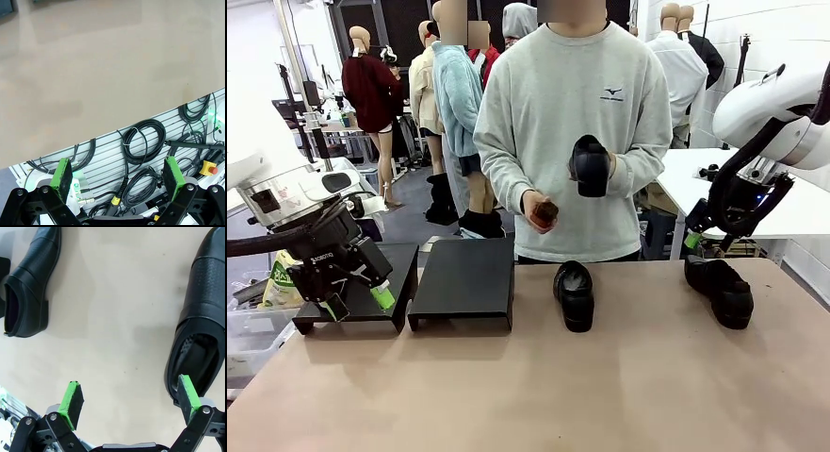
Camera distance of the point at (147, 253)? 27.1 centimeters
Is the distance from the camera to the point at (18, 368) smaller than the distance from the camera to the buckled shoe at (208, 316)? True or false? false
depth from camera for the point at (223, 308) 17.6 centimeters
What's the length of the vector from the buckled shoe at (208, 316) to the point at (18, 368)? 61.7 centimeters
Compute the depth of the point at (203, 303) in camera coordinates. 18.3 centimeters
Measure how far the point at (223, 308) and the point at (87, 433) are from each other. 45.7 centimeters
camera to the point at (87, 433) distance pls 44.0 centimeters
